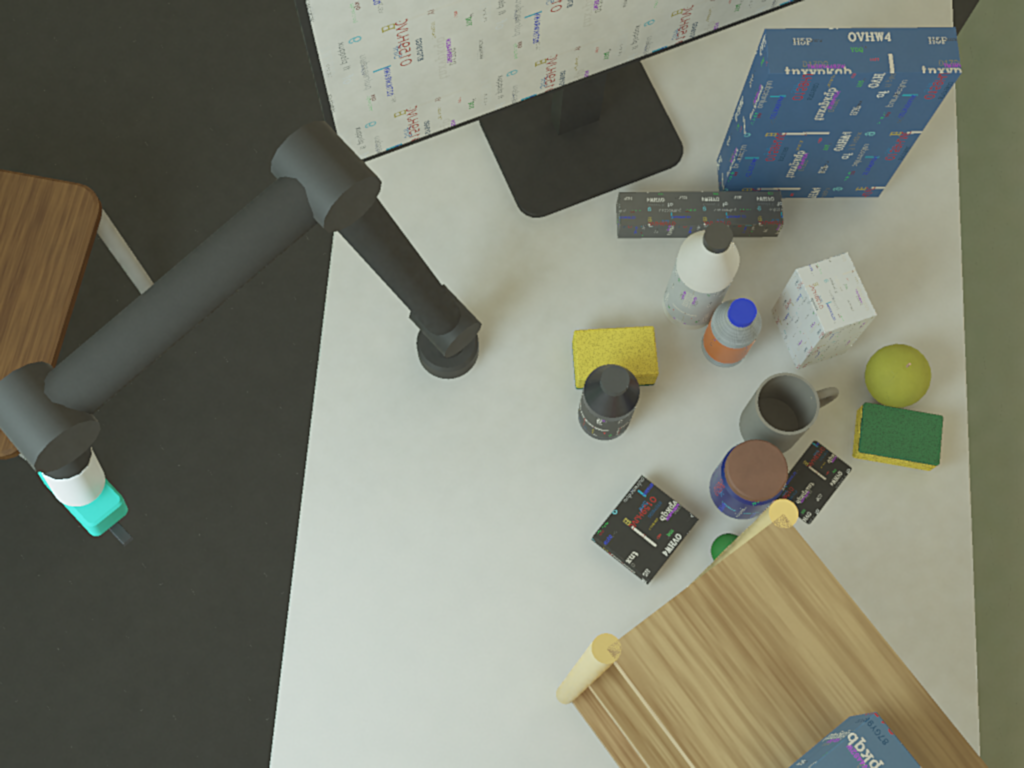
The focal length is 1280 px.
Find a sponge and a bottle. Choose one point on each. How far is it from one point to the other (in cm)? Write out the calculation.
Sponge: at (616, 351), depth ≈ 146.0 cm
Bottle: at (701, 277), depth ≈ 137.3 cm
Difference across the image ≈ 11.4 cm
Depth difference = 146.0 − 137.3 = 8.7 cm
Straight-line distance = √(difference across the image² + depth difference²) = √(11.4² + 8.7²) = 14.3 cm
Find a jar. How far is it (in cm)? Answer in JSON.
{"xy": [748, 479], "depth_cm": 135.5}
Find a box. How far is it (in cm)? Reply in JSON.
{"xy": [823, 310], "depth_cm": 138.2}
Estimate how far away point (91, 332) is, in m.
2.379
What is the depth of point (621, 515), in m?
1.418
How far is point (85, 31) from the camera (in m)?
2.566
